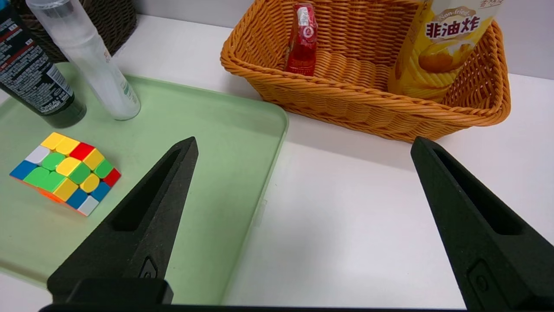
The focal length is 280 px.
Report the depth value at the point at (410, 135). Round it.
32 cm
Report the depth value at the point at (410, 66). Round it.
30 cm
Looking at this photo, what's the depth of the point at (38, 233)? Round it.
29 cm
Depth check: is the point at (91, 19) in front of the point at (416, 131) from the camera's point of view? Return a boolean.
false
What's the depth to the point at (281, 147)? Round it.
35 cm
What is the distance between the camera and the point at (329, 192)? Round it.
32 cm
